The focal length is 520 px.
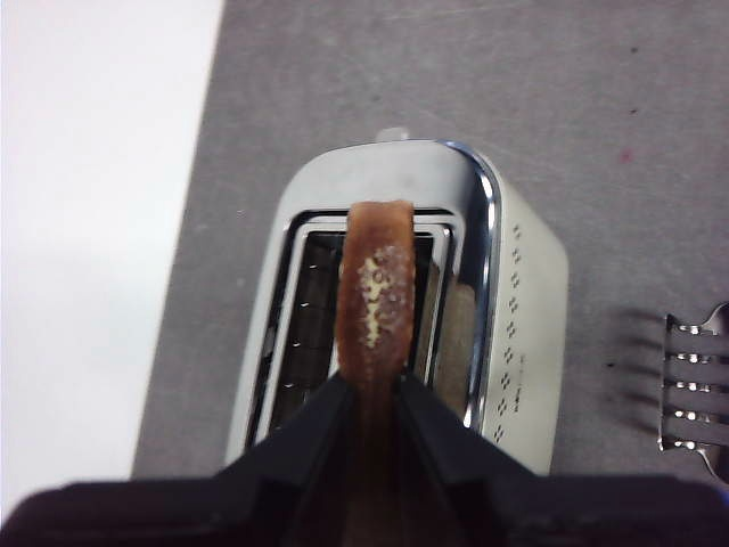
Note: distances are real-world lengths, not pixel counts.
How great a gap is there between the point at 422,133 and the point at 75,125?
0.386 meters

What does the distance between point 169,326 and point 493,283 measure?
51.7 cm

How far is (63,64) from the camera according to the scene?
0.566 meters

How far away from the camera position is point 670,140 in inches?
15.20

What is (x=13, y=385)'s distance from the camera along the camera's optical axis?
531mm

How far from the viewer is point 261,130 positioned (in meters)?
0.640

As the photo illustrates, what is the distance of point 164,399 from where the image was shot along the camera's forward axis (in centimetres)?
63.5

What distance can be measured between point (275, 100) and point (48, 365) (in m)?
0.393

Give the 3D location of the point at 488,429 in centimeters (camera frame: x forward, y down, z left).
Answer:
(25.5, 7.6, -5.6)

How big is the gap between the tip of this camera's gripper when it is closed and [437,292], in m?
0.137

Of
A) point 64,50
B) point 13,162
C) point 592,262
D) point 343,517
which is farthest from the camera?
point 64,50

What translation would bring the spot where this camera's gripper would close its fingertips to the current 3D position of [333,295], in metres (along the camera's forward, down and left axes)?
(0.215, -0.012, 0.027)

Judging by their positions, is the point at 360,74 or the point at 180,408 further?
the point at 180,408

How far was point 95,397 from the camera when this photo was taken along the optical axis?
0.599 meters

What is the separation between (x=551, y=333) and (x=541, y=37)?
0.905 feet

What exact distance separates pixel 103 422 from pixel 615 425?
21.50 inches

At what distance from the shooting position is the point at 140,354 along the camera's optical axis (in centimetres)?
64.7

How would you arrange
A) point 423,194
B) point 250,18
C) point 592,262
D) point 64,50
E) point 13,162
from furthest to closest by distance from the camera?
point 250,18
point 64,50
point 13,162
point 592,262
point 423,194

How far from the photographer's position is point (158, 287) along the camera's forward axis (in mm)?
666

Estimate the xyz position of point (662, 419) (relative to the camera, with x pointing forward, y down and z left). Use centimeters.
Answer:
(35.5, 10.0, -19.7)

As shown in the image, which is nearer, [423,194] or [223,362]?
[423,194]

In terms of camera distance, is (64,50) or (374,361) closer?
(374,361)

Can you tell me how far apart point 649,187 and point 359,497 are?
363 mm

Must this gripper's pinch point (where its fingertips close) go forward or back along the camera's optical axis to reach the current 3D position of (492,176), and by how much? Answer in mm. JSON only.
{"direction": "forward", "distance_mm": 136}

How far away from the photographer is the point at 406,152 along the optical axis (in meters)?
0.296

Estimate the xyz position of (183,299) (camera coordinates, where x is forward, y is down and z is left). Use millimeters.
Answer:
(653, 32, 238)

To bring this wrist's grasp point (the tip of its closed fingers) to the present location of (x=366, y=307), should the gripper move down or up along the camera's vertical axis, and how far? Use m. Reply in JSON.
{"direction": "up", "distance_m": 0.020}
